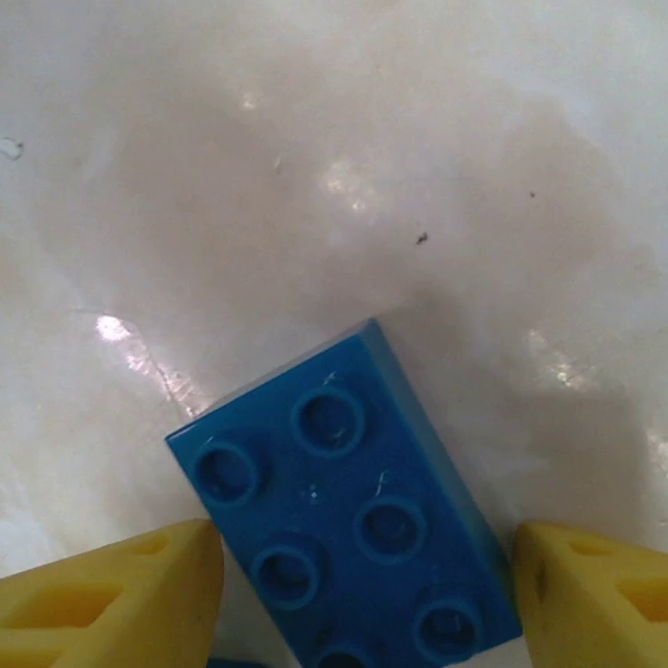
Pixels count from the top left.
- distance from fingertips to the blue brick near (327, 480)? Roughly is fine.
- 3 cm
